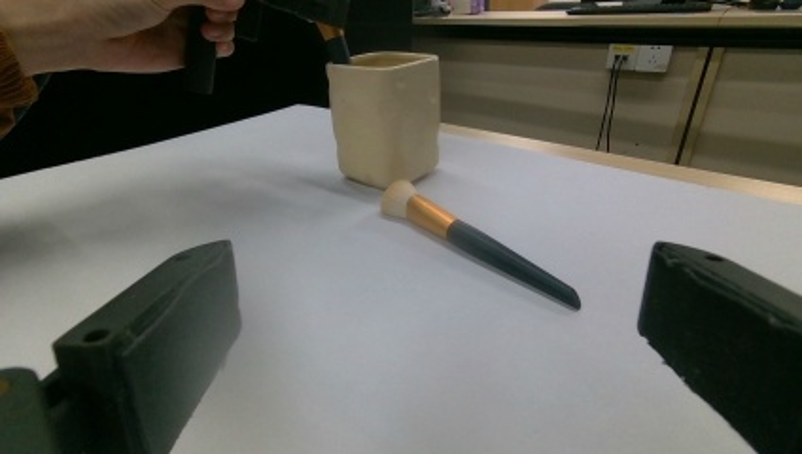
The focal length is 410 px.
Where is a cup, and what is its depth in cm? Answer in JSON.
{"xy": [383, 87], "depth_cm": 32.5}
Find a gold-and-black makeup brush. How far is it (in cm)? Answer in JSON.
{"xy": [405, 203], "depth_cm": 31.9}
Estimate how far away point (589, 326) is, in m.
0.218
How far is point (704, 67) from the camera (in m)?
1.165
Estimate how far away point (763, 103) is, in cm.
112.0
